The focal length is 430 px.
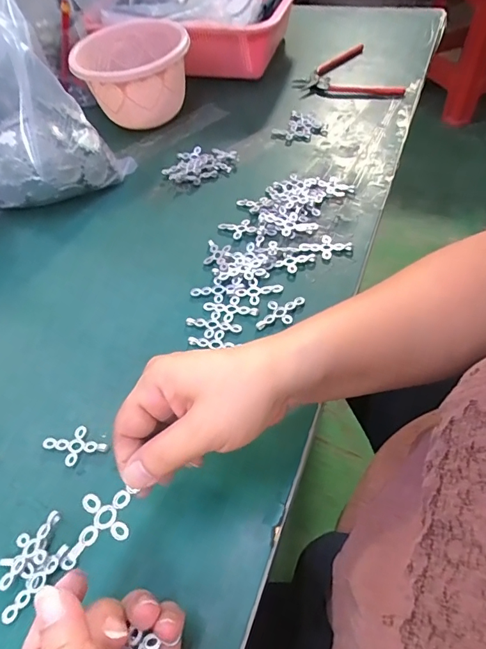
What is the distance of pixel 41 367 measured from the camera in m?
0.36

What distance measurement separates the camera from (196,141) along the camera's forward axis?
0.53m

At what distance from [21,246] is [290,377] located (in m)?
0.36

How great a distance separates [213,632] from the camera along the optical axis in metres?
0.24

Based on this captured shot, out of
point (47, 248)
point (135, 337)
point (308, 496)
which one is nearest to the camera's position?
point (135, 337)

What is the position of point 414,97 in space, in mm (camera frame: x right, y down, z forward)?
(220, -292, 553)

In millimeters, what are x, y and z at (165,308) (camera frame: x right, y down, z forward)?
(-71, -15, 390)

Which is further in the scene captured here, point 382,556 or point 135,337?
point 135,337

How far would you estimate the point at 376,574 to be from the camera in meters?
0.23

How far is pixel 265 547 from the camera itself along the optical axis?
26.9 centimetres

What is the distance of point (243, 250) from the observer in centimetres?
41.7

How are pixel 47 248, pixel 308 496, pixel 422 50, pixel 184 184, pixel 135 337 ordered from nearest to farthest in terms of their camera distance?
pixel 135 337
pixel 47 248
pixel 184 184
pixel 422 50
pixel 308 496

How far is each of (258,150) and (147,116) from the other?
153mm

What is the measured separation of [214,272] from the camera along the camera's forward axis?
40.3 centimetres

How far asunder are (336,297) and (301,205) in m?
0.12

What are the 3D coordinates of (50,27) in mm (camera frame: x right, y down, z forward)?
(-268, -415, 599)

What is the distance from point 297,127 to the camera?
0.53 meters

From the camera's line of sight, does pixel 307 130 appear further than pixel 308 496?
No

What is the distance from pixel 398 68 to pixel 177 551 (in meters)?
0.65

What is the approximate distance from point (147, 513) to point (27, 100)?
38.4 centimetres

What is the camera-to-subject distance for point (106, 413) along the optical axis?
0.34m

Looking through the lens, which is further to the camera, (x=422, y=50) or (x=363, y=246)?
(x=422, y=50)

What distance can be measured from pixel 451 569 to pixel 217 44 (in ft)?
2.02
